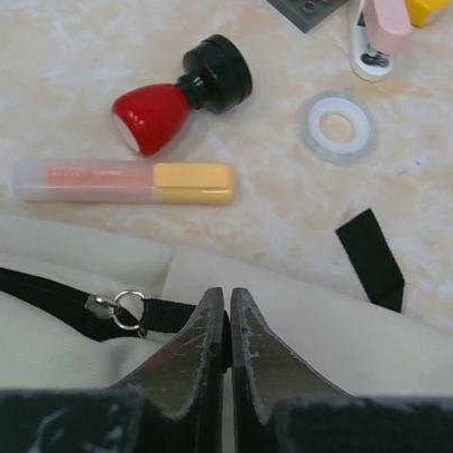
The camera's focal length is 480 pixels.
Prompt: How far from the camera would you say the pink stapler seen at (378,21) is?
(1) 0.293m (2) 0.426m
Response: (1) 0.293m

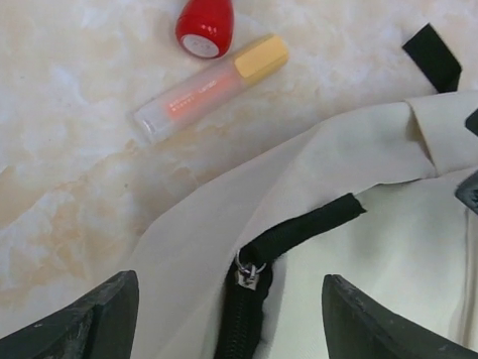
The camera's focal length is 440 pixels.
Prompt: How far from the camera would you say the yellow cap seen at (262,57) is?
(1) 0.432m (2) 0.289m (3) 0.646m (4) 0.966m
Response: (2) 0.289m

